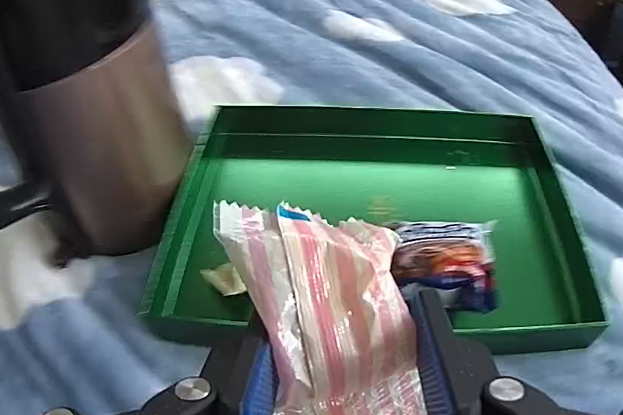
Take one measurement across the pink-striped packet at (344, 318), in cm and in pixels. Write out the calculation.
Actual span ≈ 3.3 cm
Endpoints: (268, 337), (406, 303)
Apparent span = √((406 − 268)² + (337 − 303)²) = 142 px
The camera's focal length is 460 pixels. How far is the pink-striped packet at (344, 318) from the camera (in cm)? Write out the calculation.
Depth = focal length × actual span / apparent span = 460 × 3.3 / 142 = 10.7 cm
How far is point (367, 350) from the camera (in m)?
0.101
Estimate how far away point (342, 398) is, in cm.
10.2
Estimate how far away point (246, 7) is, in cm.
62.1
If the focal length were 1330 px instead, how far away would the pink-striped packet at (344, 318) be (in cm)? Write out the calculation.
Depth = focal length × actual span / apparent span = 1330 × 3.3 / 142 = 30.9 cm
